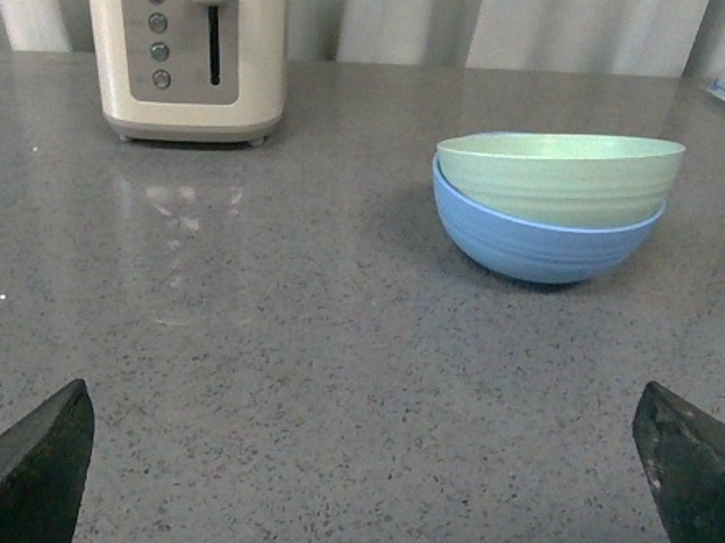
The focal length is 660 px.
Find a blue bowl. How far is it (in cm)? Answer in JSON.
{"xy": [527, 250], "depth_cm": 35.7}
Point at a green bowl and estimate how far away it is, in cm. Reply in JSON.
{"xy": [555, 179], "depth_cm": 34.0}
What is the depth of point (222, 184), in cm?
49.4
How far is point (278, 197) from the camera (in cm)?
47.9
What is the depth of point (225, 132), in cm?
52.7
